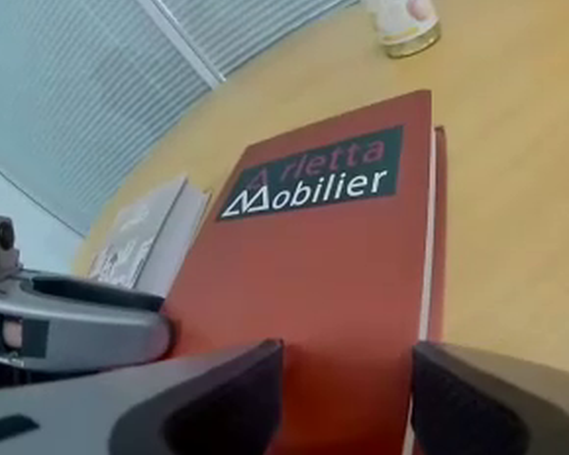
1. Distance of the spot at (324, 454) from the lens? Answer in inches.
Roughly 4.1 in
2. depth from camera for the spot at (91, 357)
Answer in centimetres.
Roughly 13.7 cm
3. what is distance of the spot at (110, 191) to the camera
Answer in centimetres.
Roughly 115.8 cm
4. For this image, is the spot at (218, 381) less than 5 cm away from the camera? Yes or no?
No
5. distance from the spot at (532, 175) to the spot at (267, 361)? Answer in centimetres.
Roughly 15.8 cm
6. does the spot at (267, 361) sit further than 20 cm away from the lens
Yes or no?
No
